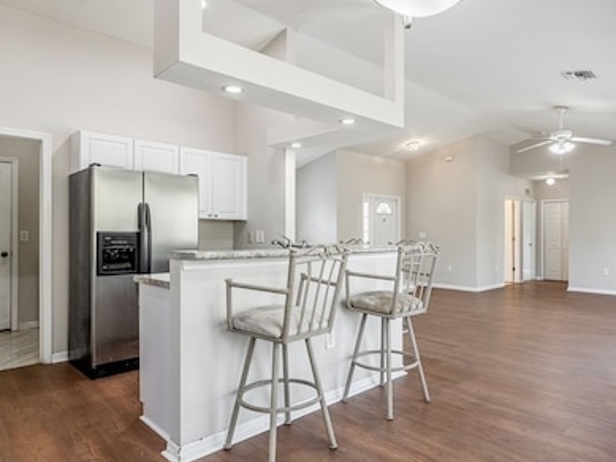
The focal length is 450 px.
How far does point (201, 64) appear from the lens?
7.69ft

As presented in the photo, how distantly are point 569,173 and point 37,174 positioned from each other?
860 centimetres

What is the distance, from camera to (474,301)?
719 cm

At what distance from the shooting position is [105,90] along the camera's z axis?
4.41 m

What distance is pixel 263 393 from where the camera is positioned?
2711 millimetres

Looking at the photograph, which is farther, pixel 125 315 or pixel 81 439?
pixel 125 315

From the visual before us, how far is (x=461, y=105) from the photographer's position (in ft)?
20.4

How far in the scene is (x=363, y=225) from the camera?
8.33 meters

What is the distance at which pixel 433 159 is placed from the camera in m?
9.00

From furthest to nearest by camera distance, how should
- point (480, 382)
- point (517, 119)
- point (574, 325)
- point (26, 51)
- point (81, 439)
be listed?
point (517, 119), point (574, 325), point (26, 51), point (480, 382), point (81, 439)

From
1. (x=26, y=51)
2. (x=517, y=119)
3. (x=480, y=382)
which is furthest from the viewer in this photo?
(x=517, y=119)

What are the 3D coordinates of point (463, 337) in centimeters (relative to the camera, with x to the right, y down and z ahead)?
(169, 115, 477)

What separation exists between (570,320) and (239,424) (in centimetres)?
483

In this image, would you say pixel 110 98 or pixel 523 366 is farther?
pixel 110 98

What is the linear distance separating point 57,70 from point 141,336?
2708mm

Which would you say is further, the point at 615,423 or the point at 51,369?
the point at 51,369

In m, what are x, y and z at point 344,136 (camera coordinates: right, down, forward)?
(0.54, -1.34, 6.48)

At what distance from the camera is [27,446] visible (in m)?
2.53

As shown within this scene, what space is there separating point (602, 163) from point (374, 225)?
4252 mm

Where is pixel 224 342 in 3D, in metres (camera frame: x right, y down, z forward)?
(-0.45, 0.61, 2.52)

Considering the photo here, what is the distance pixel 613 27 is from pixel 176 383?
11.7 ft

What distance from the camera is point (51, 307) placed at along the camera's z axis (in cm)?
412

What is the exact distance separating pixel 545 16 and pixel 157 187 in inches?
129
